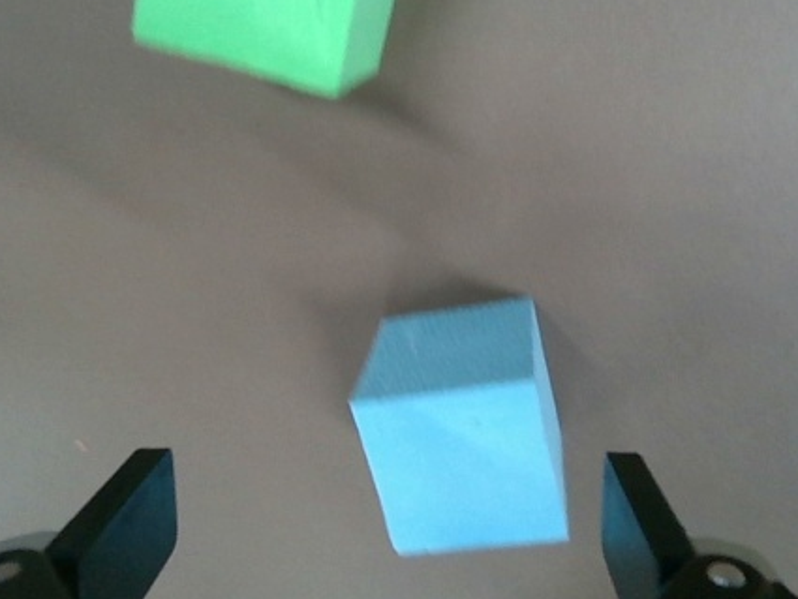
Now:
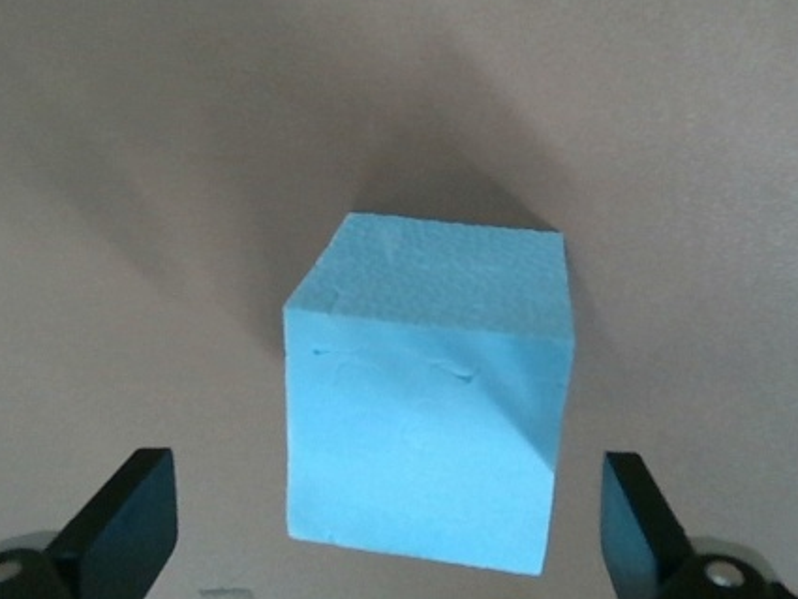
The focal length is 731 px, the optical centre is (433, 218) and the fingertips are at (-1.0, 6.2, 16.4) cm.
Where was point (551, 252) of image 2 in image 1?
[522, 315]
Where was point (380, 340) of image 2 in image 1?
[416, 410]
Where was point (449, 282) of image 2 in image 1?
[454, 357]
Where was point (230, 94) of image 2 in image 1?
[284, 264]
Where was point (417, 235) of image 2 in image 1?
[431, 326]
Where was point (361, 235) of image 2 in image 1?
[392, 337]
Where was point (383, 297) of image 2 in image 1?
[412, 380]
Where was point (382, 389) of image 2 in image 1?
[425, 440]
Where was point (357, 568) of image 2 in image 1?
[463, 574]
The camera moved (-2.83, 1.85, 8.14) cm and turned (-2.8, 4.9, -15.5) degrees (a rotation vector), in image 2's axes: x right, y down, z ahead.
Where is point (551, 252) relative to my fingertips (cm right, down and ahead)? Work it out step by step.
Same point in image 1: (522, 315)
Lens distortion: small
Corrected for the turn = (522, 315) rotated by (2.8, -4.9, 15.5) degrees = (435, 290)
Disparity in x = 435 - 551 = -116 px
Pixels from centre = 435 - 433 = 2 px
Depth = (focal length · move right - pixels from centre · move ahead) / disparity = (731 · (-2.83) - 2 · 8.14) / (-116) = (-2068.73 - 16.28) / (-116) = -2085.01 / (-116) = 18.0 cm
Right of the camera = (x - centre x) · depth / focal length = (551 - 433) · 18.0 / 731 = 2.9 cm
Down from the camera = (y - centre y) · depth / focal length = (252 - 218) · 18.0 / 731 = 0.8 cm
Offset = (right, down, depth) - fingertips = (2.9, 0.8, 18.0) - (-1.0, 6.2, 16.4) = (3.9, -5.4, 1.6) cm
Is that point where the fingertips would close? no
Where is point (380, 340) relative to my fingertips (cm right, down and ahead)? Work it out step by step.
Same point in image 1: (416, 410)
Lens distortion: small
Corrected for the turn = (416, 410) rotated by (2.8, -4.9, 15.5) degrees = (309, 354)
Disparity in x = 309 - 380 = -71 px
Pixels from centre = 309 - 433 = -124 px
Depth = (focal length · move right - pixels from centre · move ahead) / disparity = (731 · (-2.83) - (-124) · 8.14) / (-71) = (-2068.73 - (-1009.36)) / (-71) = -1059.37 / (-71) = 14.9 cm
Right of the camera = (x - centre x) · depth / focal length = (380 - 433) · 14.9 / 731 = -1.1 cm
Down from the camera = (y - centre y) · depth / focal length = (340 - 218) · 14.9 / 731 = 2.5 cm
Offset = (right, down, depth) - fingertips = (-1.1, 2.5, 14.9) - (-1.0, 6.2, 16.4) = (-0.1, -3.7, -1.5) cm
Is that point where the fingertips would close? no
